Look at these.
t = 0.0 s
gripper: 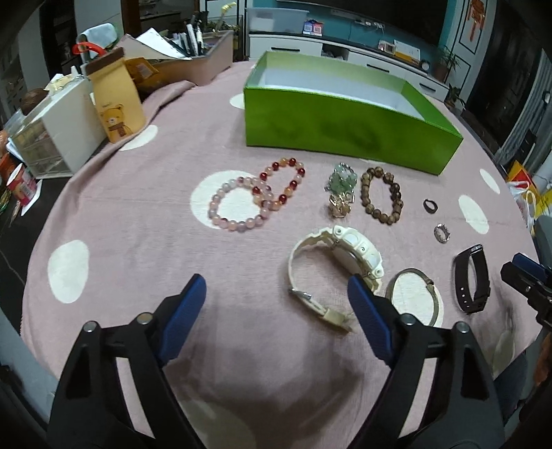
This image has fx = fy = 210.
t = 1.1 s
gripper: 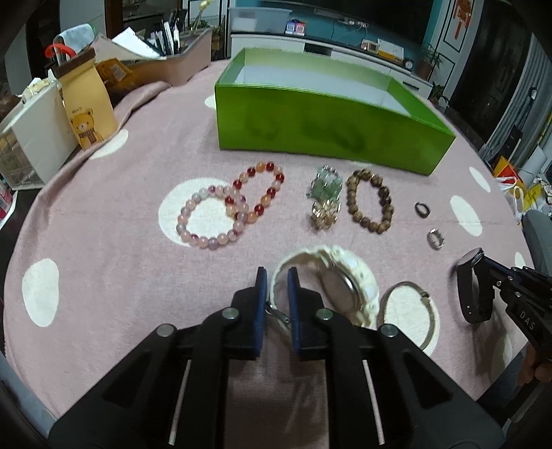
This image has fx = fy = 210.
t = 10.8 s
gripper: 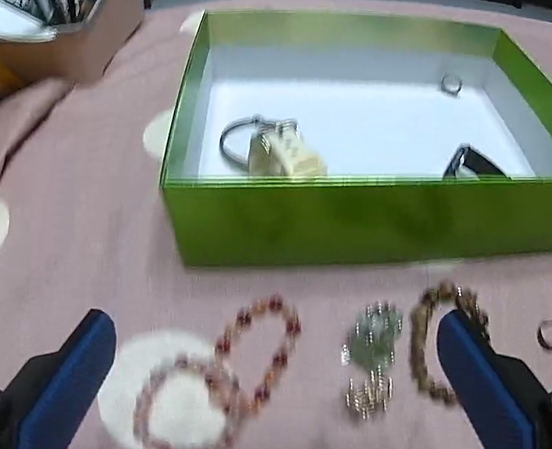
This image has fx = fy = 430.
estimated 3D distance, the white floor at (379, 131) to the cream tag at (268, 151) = 0.136 m
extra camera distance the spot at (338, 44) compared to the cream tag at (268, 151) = 0.111 m
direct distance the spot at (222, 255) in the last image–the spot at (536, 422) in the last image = 0.192 m
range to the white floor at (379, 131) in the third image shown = 0.334 m
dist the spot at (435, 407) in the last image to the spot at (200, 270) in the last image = 0.155 m
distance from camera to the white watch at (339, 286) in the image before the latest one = 0.113 m
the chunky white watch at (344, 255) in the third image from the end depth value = 0.139 m
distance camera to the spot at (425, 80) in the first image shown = 1.341 m
